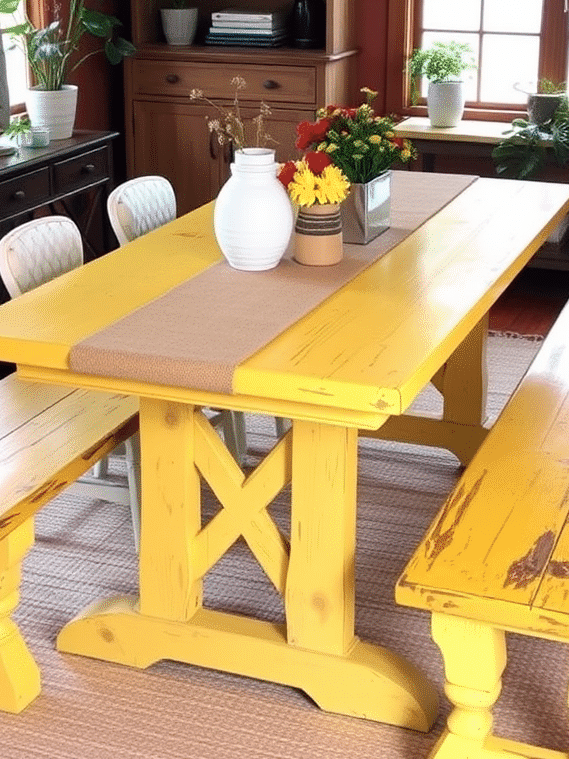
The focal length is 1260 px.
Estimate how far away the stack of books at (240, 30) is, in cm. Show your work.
Opposite edges: (209, 28), (286, 29)
Real span ~ 35.0 cm
Span in the image = sqrt((286 - 209)**2 + (29 - 28)**2) = 77 px
Distance from the camera = focal length * real span / span in the image = 1260 * 35.0 / 77 = 572.7 cm
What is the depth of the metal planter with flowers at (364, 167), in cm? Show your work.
Opposite edges: (324, 107), (384, 231)
Real span ~ 33.8 cm
Span in the image = sqrt((384 - 324)**2 + (231 - 107)**2) = 138 px
Distance from the camera = focal length * real span / span in the image = 1260 * 33.8 / 138 = 308.6 cm
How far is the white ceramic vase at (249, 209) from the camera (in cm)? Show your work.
Opposite edges: (254, 147), (254, 271)
Real span ~ 28.2 cm
Span in the image = 271 - 147 = 124 px
Distance from the camera = focal length * real span / span in the image = 1260 * 28.2 / 124 = 286.5 cm
